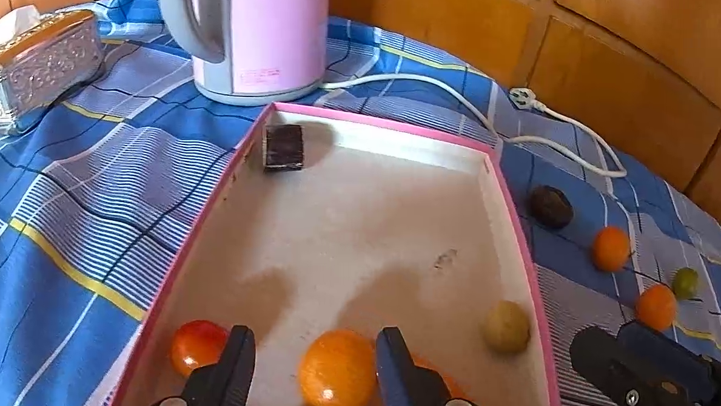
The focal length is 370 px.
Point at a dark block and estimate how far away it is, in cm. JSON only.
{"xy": [284, 145], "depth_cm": 24.7}
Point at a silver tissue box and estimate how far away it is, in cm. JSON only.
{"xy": [31, 70], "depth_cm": 29.1}
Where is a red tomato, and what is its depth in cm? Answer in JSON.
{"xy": [197, 346], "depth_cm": 14.7}
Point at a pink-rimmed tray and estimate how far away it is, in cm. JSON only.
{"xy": [505, 205], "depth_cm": 23.3}
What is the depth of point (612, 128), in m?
0.408
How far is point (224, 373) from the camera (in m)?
0.091
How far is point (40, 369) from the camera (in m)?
0.147
